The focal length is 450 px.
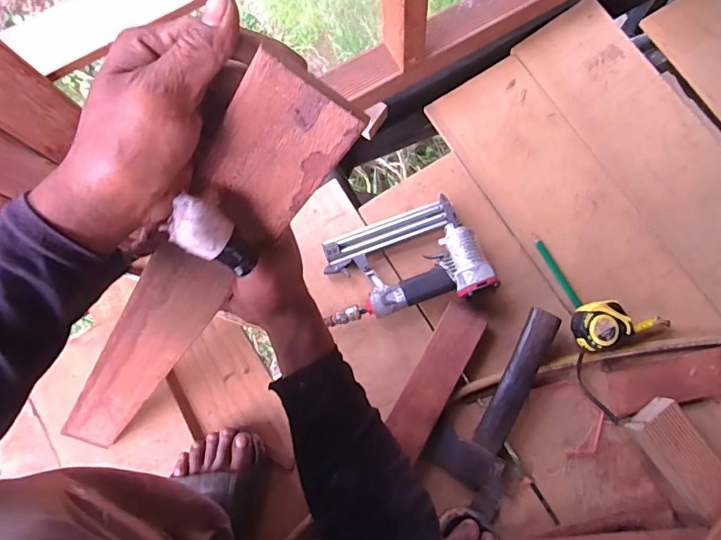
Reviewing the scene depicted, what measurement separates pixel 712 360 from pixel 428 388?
0.424 metres

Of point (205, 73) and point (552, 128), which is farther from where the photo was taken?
point (552, 128)

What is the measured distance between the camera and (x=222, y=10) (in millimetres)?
227

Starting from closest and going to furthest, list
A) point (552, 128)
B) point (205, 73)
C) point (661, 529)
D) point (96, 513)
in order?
point (205, 73), point (96, 513), point (661, 529), point (552, 128)

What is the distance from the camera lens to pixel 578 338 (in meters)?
0.634

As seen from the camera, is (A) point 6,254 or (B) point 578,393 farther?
(B) point 578,393

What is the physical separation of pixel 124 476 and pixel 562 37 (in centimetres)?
92.4

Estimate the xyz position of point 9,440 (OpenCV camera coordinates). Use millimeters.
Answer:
(-521, 256, 716)

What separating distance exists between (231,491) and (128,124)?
0.531 metres

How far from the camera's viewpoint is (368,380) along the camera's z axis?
2.240ft

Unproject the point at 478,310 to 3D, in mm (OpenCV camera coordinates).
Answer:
(180, 61, 661)

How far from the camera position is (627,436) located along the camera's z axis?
0.616m

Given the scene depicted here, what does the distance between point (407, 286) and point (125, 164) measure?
0.476m

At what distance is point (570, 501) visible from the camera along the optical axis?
0.616 metres

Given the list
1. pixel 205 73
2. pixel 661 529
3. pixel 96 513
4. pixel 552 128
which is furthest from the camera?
pixel 552 128

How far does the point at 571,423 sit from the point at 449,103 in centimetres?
55.2

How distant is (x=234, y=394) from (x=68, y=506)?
39.0cm

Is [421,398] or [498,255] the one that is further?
[498,255]

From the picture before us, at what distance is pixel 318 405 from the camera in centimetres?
36.3

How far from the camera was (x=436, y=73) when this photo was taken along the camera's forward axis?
0.767 metres

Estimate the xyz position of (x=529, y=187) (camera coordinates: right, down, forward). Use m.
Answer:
(0.285, -0.139, 0.725)

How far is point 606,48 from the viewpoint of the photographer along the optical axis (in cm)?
76.6

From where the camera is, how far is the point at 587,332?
617 mm
